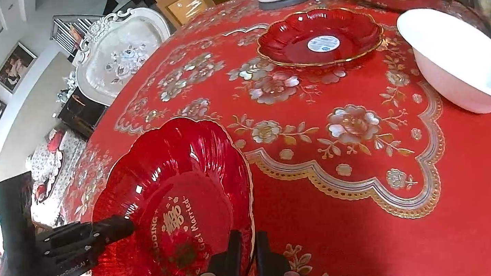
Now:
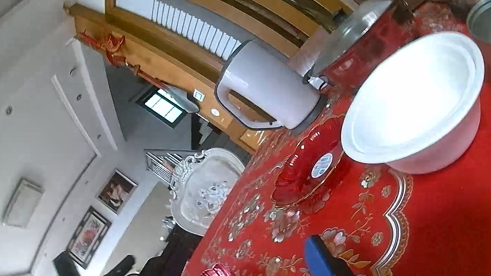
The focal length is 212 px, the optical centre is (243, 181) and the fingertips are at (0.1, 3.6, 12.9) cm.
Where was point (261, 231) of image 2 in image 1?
[227, 90]
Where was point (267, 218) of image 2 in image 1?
[235, 76]
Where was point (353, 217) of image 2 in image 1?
[383, 104]
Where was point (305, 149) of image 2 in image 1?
[302, 21]
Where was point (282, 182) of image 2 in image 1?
[269, 41]
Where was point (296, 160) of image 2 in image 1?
[287, 28]
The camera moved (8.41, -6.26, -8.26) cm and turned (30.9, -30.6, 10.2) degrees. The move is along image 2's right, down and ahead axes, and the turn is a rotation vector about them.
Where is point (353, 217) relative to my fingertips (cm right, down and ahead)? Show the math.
Match in image 1: (383, 104)
Lens distortion: too large to triangulate
Depth ≈ 17.4 cm
Right of the camera ≈ 10.0 cm
Down from the camera ≈ 3.3 cm
From the fingertips = (right, down, depth) − fingertips = (10.0, 3.3, 17.4) − (0.1, 3.6, 12.9) = (9.9, -0.3, 4.5) cm
Is that point where the fingertips would close? no
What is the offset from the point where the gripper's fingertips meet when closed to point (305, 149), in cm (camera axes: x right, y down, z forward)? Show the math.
Match in image 1: (302, 21)
Lens distortion: significant, but it mostly cancels in the depth
With the camera's turn undone = (302, 21) rotated by (-30.9, 30.6, -10.2) degrees = (400, 122)
Parallax in x = 400 − 305 = 95 px
Pixels from centre = 400 − 243 = 157 px
Depth = (focal length × move right − pixels from centre × move ahead) / parallax = (212 × 8.41 − 157 × (-8.26)) / 95 = (1782.92 − (-1296.82)) / 95 = 3079.74 / 95 = 32.4 cm
Right of the camera ≈ 9.7 cm
Down from the camera ≈ -5.2 cm
From the fingertips = (right, down, depth) − fingertips = (9.7, -5.2, 32.4) − (0.1, 3.6, 12.9) = (9.6, -8.8, 19.5) cm
Is that point where the fingertips would close? no
